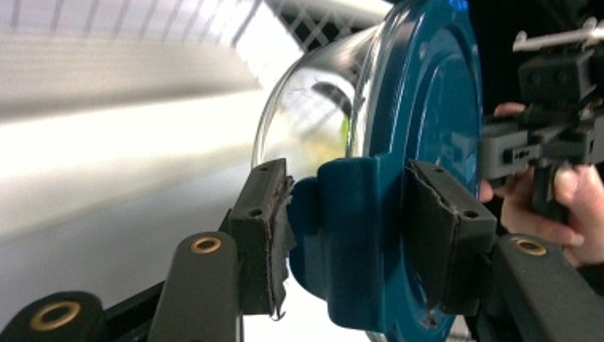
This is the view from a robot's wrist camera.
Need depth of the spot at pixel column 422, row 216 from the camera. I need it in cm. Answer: About 8.8 centimeters from the camera.
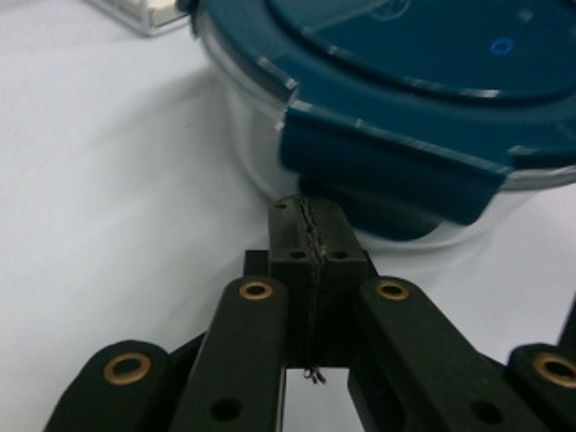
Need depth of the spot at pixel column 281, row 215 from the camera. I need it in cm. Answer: About 9.3 centimeters from the camera.
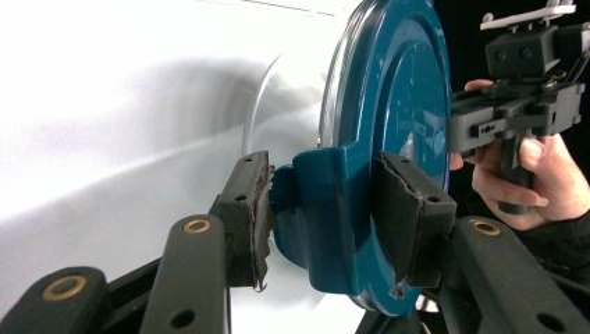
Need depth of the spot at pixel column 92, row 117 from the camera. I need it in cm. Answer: About 12.3 centimeters from the camera.
